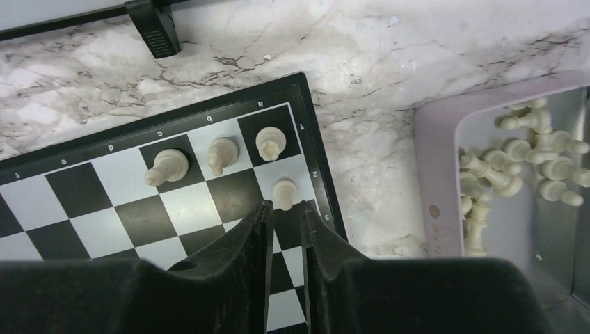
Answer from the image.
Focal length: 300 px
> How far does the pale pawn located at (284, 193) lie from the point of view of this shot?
18.9cm.
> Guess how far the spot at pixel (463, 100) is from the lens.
18.1cm.
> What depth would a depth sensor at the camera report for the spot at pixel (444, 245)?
19.5cm.
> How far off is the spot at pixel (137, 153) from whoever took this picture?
18.4cm.
